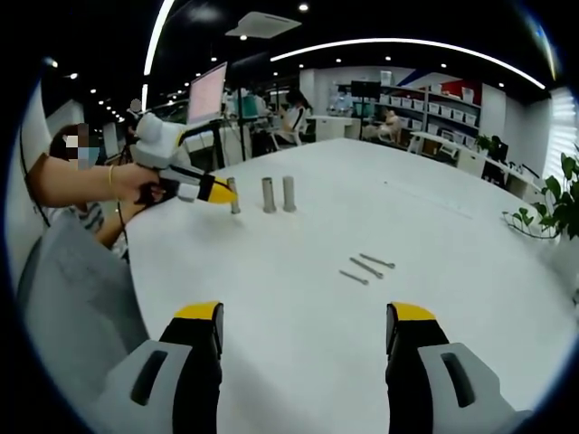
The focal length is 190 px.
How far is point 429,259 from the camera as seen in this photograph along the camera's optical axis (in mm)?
239

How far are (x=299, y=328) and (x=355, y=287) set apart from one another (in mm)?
83

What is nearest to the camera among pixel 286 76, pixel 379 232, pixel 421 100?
pixel 379 232

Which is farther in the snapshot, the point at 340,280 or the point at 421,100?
the point at 421,100

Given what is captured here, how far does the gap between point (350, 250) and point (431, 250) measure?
5.55 inches

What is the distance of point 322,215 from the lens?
34.8 cm

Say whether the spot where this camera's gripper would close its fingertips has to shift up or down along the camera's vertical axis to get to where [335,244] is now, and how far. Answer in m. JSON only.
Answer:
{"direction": "up", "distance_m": 0.027}

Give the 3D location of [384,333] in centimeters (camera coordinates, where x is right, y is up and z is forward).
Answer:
(8.7, -11.4, 15.7)

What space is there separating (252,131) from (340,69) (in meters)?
4.783

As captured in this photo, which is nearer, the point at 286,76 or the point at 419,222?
the point at 419,222

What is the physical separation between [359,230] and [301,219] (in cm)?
10.2

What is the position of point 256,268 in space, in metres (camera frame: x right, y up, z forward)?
(-0.055, -0.062, 0.241)

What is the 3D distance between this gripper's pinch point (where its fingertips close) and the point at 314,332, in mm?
64

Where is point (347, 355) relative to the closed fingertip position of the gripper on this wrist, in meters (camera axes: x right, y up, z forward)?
(0.042, -0.063, 0.017)

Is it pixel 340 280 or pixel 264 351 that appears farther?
pixel 340 280

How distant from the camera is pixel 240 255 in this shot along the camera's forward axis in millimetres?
262

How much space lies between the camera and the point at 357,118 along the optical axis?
356.2 centimetres

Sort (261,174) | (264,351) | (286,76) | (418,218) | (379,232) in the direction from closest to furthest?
(264,351)
(379,232)
(418,218)
(261,174)
(286,76)

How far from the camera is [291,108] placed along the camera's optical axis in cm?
212.1

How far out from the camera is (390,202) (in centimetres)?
38.7

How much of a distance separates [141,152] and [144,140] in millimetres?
17

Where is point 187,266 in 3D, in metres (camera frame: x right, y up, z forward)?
(-0.160, -0.065, 0.240)

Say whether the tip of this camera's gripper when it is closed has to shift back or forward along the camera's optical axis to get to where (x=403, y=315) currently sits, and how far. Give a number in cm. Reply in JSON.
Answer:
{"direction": "back", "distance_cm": 5.5}

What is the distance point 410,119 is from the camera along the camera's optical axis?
12.819 ft

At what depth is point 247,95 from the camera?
1.624 metres

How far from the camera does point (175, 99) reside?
3891mm

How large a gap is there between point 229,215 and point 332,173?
0.323 metres
